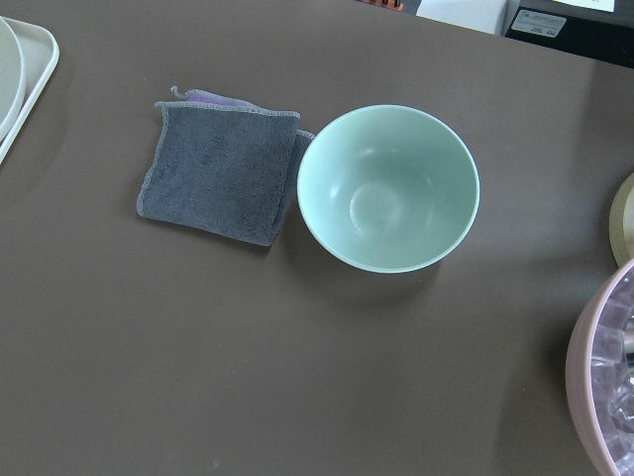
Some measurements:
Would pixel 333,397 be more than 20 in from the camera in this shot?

no

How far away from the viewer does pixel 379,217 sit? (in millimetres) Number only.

377

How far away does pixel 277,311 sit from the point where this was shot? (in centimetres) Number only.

37

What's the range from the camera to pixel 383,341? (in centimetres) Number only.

36

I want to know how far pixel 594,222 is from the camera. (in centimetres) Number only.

38

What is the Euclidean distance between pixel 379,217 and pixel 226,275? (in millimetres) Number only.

136

